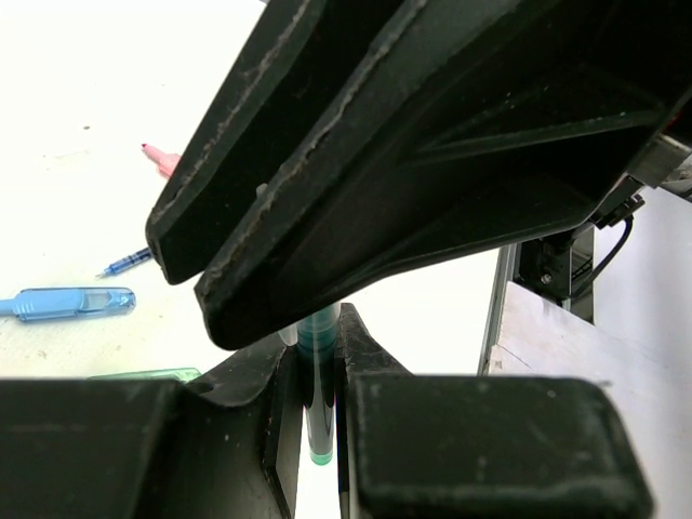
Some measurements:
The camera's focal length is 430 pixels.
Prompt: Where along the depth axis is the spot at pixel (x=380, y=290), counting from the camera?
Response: about 443 mm

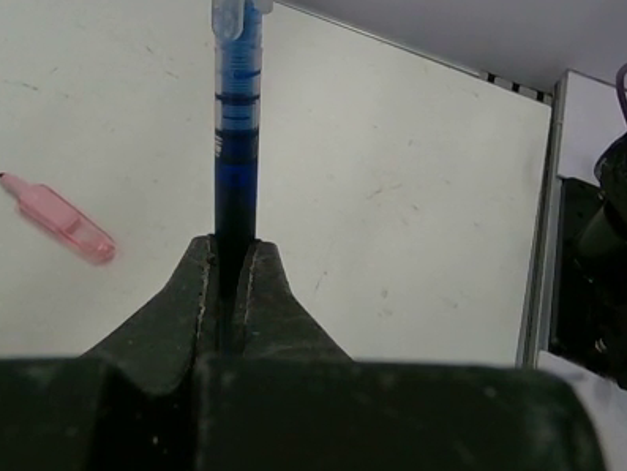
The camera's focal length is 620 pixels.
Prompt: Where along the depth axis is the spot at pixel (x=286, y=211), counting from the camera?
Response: about 520 mm

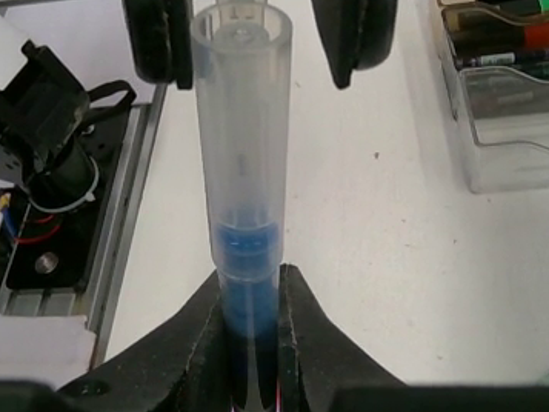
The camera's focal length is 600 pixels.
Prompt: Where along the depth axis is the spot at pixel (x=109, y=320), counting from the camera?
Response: about 473 mm

